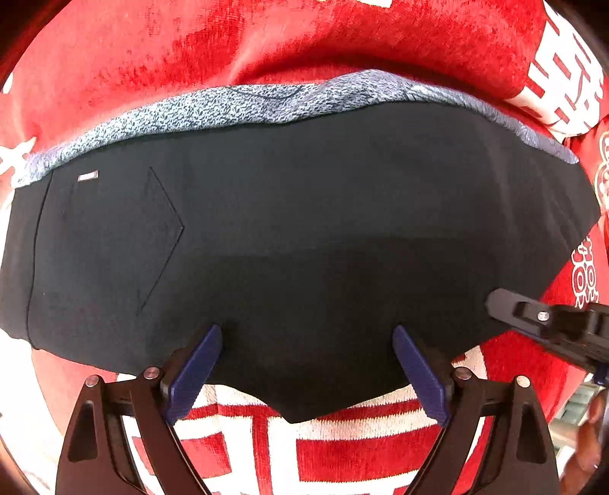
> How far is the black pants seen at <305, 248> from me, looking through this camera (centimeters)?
~13.3 centimeters
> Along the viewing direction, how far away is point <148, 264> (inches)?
~5.2 inches
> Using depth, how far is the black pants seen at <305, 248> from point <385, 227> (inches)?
~1.9 inches
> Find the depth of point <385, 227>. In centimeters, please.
~13.4 centimeters
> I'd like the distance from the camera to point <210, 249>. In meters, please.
~0.133 meters
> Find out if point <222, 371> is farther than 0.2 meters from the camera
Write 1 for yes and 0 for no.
0
